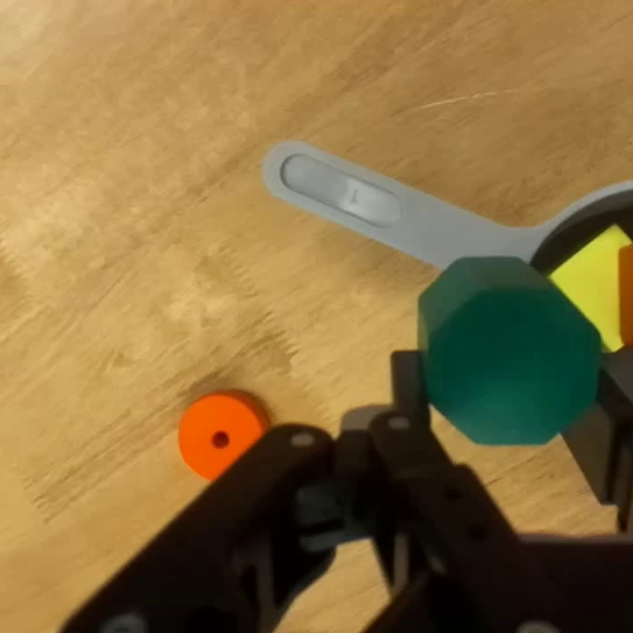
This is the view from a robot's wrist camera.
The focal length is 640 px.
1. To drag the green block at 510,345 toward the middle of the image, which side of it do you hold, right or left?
left
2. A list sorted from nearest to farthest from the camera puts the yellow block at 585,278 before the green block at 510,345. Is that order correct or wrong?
wrong
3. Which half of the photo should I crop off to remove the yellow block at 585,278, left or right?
right
